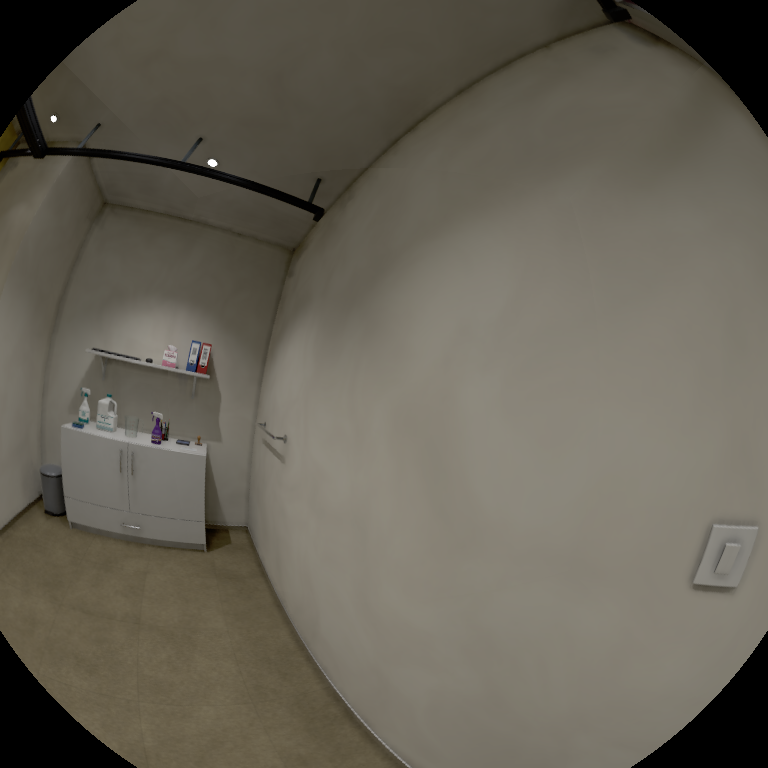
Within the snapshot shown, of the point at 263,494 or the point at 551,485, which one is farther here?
the point at 263,494

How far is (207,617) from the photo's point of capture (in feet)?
2.903

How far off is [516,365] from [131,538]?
252.1 centimetres

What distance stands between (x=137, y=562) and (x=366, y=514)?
1.812m

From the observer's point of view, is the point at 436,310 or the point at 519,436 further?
the point at 436,310

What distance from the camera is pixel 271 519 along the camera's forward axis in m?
1.478

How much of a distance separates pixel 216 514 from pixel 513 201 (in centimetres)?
279.1

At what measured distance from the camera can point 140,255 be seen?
1.511 m

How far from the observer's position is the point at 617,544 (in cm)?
24.1

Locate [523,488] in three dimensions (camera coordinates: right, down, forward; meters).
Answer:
(0.232, 0.174, 0.394)

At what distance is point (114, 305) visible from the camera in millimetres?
1415

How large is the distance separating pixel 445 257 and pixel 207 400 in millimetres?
2137

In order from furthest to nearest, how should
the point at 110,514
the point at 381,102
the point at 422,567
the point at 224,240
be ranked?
the point at 224,240 → the point at 110,514 → the point at 381,102 → the point at 422,567

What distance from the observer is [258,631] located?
3.056 feet

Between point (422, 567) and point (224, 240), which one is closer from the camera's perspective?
point (422, 567)

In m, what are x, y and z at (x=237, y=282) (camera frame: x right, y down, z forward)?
(-1.296, -0.898, 2.082)

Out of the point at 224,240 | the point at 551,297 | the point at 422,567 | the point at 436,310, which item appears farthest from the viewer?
the point at 224,240

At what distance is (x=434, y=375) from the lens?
0.615 metres

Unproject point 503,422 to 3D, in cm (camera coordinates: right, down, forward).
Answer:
(21.2, 6.8, 45.3)

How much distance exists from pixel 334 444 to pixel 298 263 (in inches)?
68.10

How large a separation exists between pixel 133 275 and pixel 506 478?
2770 mm

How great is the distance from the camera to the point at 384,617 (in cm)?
56.7

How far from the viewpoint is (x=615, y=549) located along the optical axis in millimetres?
240
